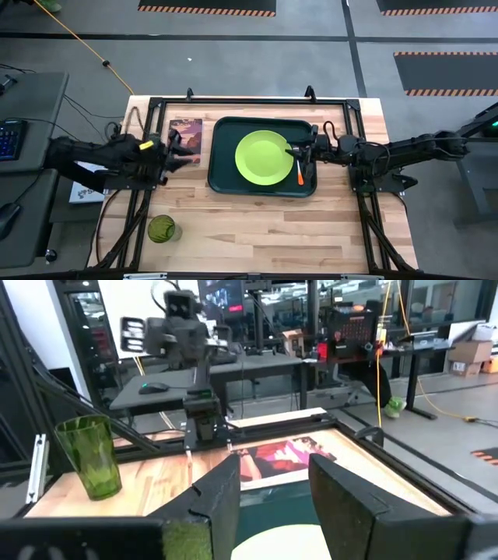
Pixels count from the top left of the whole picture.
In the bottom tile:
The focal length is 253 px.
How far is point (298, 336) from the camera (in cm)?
255.7
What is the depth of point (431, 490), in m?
0.440
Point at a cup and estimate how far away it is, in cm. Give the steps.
Position in the image: (92, 455)
Opposite edges: (78, 416), (104, 498)
Size in the image = √((104 - 78)² + (498 - 416)²) = 86 px
Actual size ≈ 17.0 cm
Depth = focal length × actual size / size in the image = 253 × 17.0 / 86 = 50.0 cm
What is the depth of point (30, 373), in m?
0.518
